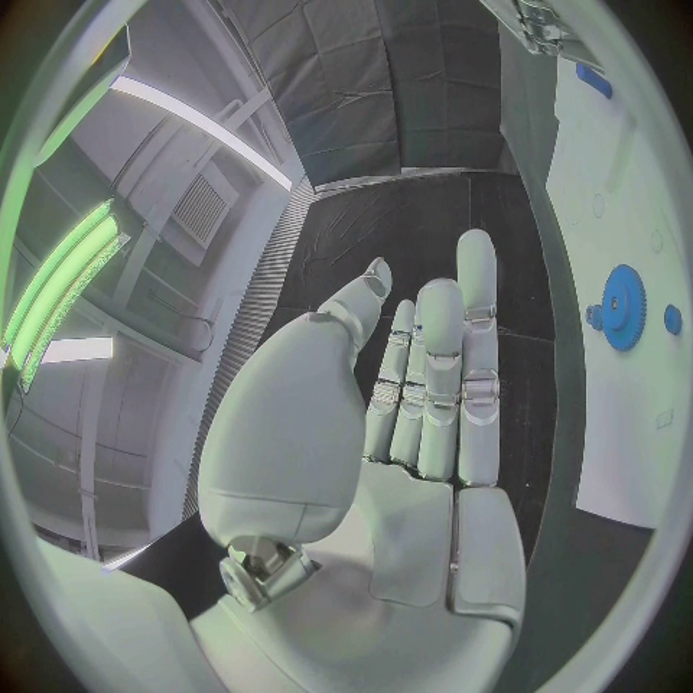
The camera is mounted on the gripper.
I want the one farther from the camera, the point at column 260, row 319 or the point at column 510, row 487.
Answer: Probably the point at column 260, row 319.
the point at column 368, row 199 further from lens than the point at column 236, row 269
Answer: no
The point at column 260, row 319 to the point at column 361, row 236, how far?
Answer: It comes to 673mm.
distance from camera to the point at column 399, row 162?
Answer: Its depth is about 923mm.
